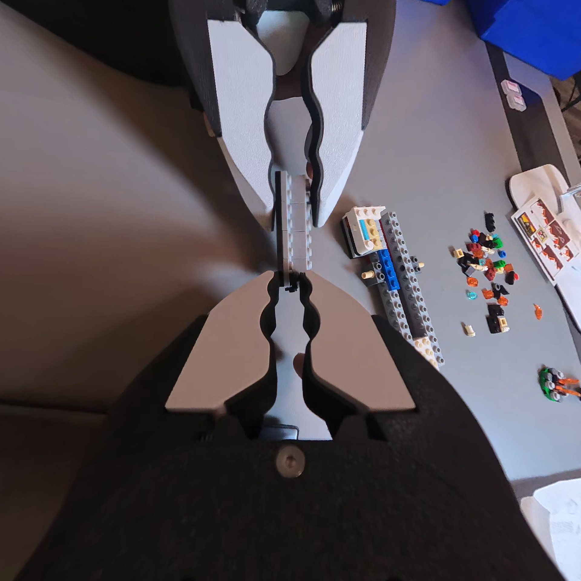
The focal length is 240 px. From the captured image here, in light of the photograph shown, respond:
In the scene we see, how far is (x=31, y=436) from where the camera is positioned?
0.098 m

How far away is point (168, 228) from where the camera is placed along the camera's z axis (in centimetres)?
14.7

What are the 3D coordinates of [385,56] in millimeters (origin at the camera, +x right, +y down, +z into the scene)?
(45, -110, 115)

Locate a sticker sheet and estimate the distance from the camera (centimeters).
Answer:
(547, 245), 30.3 centimeters

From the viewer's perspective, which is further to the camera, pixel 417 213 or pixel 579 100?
pixel 579 100

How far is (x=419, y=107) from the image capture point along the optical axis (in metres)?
0.277

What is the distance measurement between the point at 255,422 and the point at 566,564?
0.956 feet

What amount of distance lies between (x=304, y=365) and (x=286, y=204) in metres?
0.095

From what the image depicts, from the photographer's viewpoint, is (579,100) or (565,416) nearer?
(565,416)

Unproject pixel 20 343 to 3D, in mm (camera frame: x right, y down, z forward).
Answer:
(-124, 24, 112)

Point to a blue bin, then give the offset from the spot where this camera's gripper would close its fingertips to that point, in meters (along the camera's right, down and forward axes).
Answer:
(534,31), offset (0.377, -0.392, 0.232)

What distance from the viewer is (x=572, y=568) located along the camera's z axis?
0.199m

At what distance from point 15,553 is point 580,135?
3.637 m

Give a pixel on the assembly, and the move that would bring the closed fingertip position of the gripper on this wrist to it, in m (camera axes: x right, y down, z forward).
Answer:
[297, 242], offset (0.004, -0.020, -0.001)

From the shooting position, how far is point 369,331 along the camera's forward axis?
8.7 cm

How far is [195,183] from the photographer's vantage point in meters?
0.160

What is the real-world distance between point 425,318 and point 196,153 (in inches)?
8.05

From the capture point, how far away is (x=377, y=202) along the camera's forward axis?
21.9cm

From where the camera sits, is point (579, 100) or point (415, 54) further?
point (579, 100)

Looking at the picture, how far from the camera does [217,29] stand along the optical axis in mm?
101
